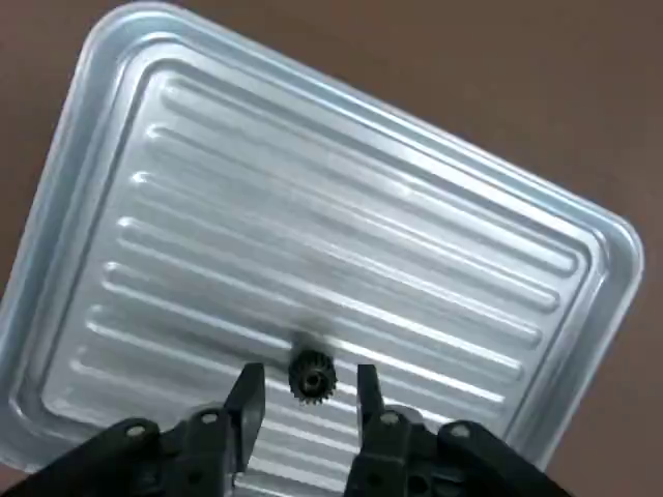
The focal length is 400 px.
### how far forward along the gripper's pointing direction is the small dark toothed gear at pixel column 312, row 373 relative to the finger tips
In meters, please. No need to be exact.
0.02 meters.

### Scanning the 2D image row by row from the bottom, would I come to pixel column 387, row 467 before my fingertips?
Yes.

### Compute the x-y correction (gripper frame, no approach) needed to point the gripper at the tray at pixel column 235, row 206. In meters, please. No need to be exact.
0.03 meters left / 0.07 meters up.

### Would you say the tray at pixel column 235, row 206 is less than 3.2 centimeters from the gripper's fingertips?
No.

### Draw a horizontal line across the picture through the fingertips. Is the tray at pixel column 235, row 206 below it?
No.

